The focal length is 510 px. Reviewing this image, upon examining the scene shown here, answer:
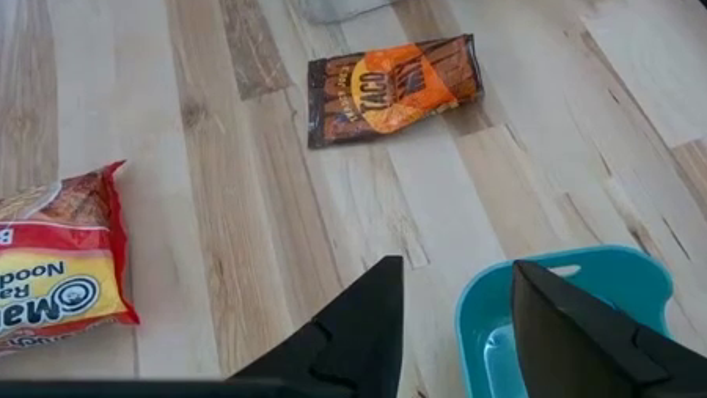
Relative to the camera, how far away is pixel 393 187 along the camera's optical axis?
1.086 ft

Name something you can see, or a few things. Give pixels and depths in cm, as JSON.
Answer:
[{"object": "teal bowl", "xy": [500, 376], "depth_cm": 26.7}]

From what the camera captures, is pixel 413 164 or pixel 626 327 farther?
pixel 413 164

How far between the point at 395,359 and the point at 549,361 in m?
0.026

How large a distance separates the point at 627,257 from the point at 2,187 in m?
0.396

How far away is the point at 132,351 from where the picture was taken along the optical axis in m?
0.308

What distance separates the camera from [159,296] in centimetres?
32.0

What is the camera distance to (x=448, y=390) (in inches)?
10.67

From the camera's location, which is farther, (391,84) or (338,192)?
(391,84)

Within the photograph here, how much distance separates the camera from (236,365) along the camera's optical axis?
0.966 ft

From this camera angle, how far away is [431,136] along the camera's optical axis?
1.133 feet

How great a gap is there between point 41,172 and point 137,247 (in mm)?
100

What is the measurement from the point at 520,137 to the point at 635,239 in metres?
0.098

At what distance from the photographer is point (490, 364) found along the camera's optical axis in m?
0.269

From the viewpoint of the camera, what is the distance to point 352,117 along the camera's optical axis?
14.04 inches

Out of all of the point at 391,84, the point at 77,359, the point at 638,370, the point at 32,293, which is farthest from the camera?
the point at 391,84

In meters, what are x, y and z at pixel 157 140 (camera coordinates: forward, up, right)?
(0.375, 0.041, -0.136)

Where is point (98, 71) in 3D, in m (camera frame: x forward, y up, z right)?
(0.414, 0.098, -0.195)
